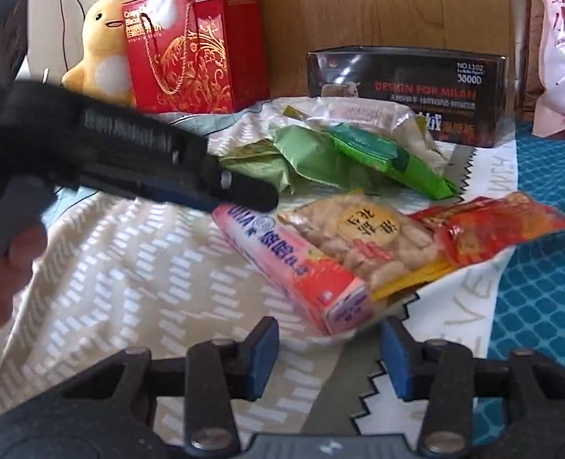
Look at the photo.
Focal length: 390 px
Question: The surface at (513, 44) or the surface at (25, 380), farther from camera? Use a full sentence.
Answer: Of the surface at (513, 44) and the surface at (25, 380), the one sitting further away is the surface at (513, 44).

Question: Taking depth into account, what's the distance between the surface at (447, 376) and the surface at (25, 380)? A rough figure will do. Use a full sentence.
Answer: The estimated distance from the surface at (25, 380) to the surface at (447, 376) is 20 centimeters.

Question: The surface at (447, 376) and the surface at (209, 256): which one is nearer to the camera? Use a full sentence.
Answer: From the camera's viewpoint, the closer of the surface at (447, 376) and the surface at (209, 256) is the surface at (447, 376).

Question: What distance separates the surface at (87, 270) from the surface at (379, 229)? A rough figure will do. Use a full sentence.
Answer: The surface at (87, 270) and the surface at (379, 229) are 19 centimeters apart.

Question: Okay, how far behind the surface at (379, 229) does the surface at (87, 270) sit? A rough figure will do. Use a full sentence.
Answer: The extra depth of the surface at (87, 270) over the surface at (379, 229) is 4 centimeters.

